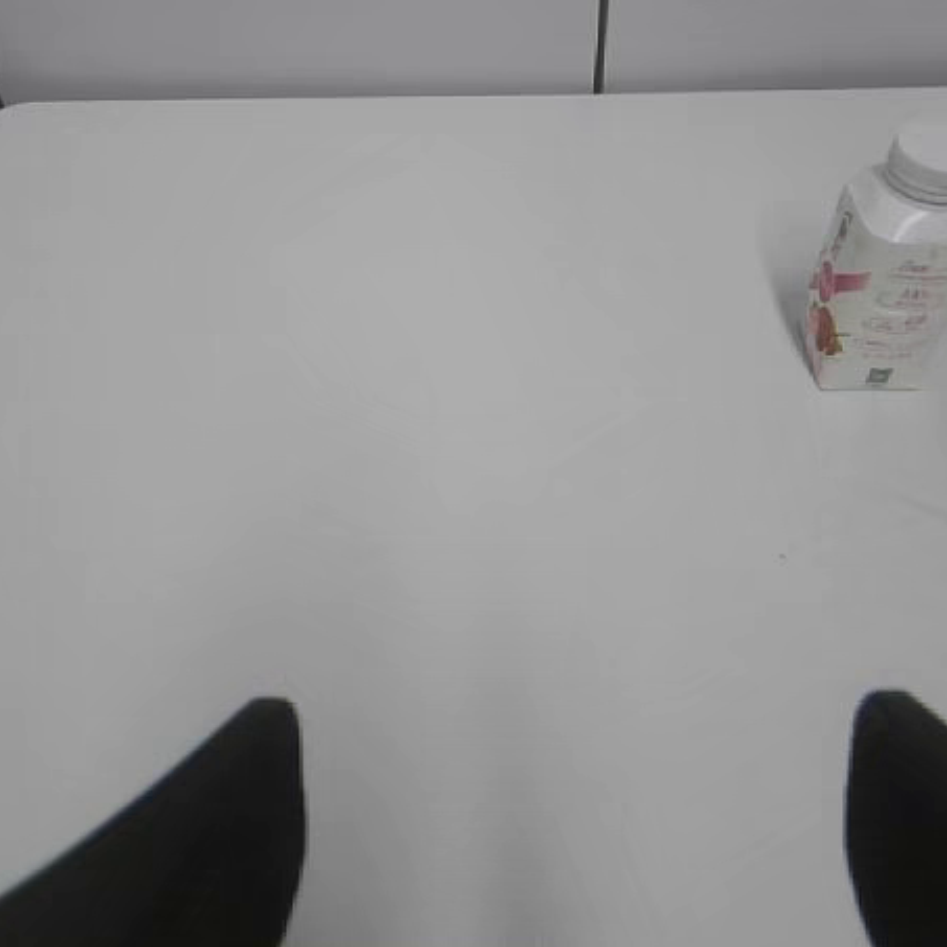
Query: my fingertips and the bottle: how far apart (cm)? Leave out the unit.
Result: 39.2
